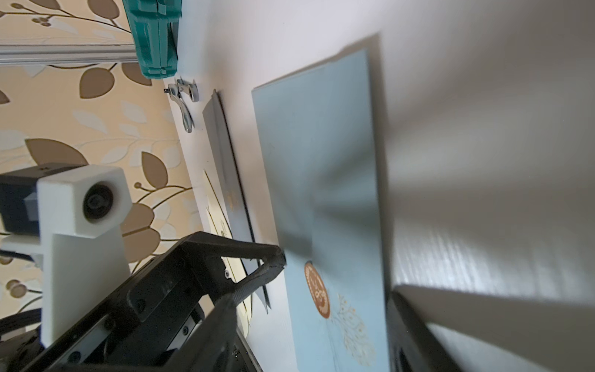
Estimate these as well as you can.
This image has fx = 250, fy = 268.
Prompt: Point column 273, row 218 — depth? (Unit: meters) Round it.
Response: About 0.19 meters

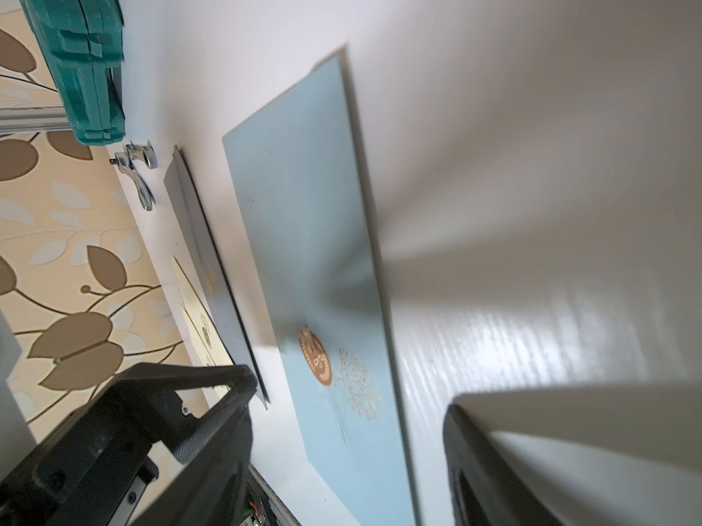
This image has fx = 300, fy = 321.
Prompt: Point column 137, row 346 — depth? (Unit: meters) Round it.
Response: About 0.70 meters

